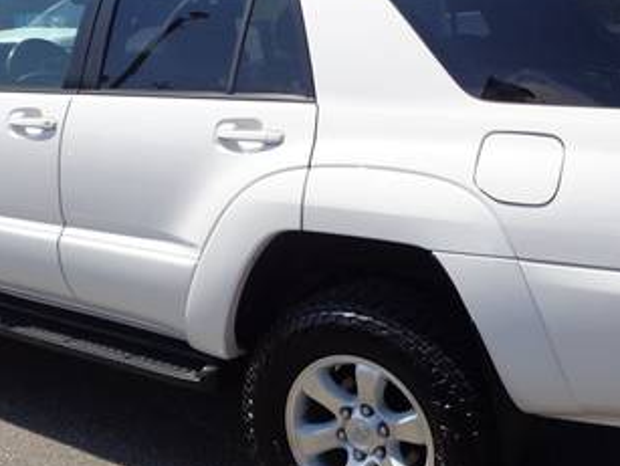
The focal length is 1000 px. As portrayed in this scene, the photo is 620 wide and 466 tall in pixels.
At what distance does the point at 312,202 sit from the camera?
2837mm

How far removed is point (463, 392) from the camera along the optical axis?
106 inches

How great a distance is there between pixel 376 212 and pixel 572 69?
636 millimetres

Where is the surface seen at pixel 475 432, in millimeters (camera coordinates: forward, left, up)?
(2709, -445, -537)

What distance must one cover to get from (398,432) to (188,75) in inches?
51.6

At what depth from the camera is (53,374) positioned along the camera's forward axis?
176 inches

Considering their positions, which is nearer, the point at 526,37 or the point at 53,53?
the point at 526,37

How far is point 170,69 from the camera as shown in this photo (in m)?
3.29

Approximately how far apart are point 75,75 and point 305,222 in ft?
3.78

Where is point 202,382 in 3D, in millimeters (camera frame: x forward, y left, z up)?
(3202, 340, -475)

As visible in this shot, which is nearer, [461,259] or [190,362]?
[461,259]

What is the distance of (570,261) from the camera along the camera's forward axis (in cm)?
248

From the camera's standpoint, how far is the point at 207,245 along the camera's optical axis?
3088mm

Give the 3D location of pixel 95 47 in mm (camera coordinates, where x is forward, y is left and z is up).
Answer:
(3475, 745, 647)

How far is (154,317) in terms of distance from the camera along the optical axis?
3.31 metres

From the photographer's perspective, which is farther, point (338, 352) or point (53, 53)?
point (53, 53)

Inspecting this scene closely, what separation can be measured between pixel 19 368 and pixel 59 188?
1.42 m

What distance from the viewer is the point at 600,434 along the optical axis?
3889mm

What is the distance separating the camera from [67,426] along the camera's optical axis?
3933 millimetres

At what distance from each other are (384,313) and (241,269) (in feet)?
1.59

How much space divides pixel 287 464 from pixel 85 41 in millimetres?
1619
